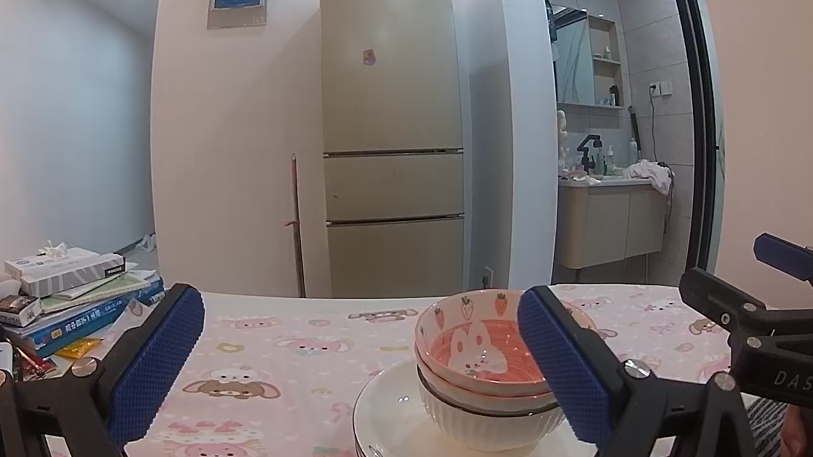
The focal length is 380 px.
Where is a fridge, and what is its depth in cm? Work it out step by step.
Location: (391, 94)
Endpoints: (323, 124), (460, 121)
Apparent size = √((460 - 323)² + (124 - 121)²) = 137 px
Physical size ≈ 51.4 cm
Distance from the camera = focal length · physical size / apparent size = 380 · 51.4 / 137 = 142.6 cm
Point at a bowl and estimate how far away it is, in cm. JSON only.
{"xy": [482, 432], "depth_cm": 16.9}
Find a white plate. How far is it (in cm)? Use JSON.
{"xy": [398, 438], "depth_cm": 23.2}
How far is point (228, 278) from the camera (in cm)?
179.9
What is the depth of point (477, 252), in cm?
184.3
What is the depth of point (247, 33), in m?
1.77
